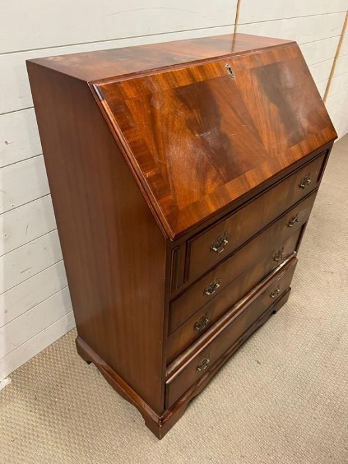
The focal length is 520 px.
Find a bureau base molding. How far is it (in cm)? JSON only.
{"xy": [195, 390], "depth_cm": 176.3}
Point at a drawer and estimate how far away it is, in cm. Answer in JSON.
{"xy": [228, 333], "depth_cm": 179.7}
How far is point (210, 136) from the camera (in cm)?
135.0
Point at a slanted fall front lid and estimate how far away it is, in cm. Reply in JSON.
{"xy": [215, 128], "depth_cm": 136.7}
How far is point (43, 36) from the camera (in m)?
1.440
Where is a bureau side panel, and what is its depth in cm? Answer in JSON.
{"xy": [104, 234], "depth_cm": 142.0}
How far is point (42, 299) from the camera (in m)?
1.865
